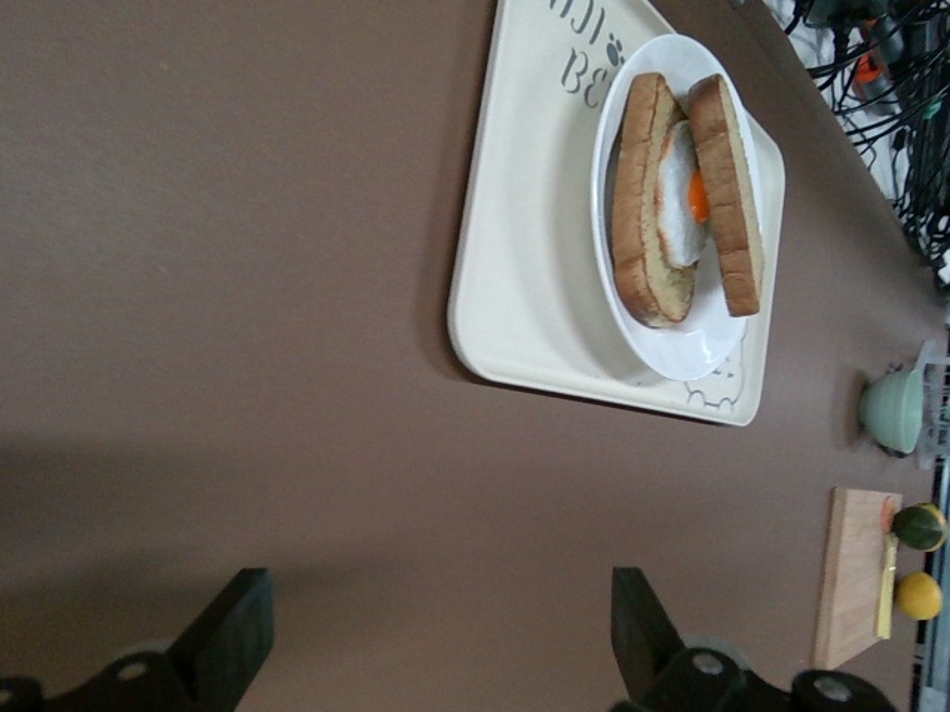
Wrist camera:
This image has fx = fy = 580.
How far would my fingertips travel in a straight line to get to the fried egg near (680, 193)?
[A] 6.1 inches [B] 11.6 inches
[B]
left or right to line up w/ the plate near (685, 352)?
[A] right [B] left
[A]
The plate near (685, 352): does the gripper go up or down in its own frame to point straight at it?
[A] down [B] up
[B]
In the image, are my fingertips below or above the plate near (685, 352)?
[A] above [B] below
[B]
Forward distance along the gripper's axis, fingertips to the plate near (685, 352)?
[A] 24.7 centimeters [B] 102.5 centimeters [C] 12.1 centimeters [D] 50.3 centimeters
[A]
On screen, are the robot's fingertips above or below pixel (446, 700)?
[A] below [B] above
[B]
